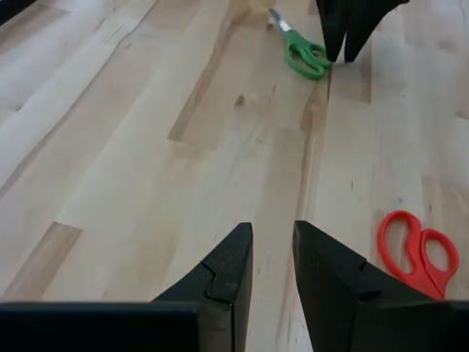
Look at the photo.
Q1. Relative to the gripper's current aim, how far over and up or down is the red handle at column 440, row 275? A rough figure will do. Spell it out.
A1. Right: thirteen centimetres, down: eight centimetres

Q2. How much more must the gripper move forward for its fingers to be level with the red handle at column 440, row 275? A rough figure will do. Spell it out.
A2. Nine centimetres

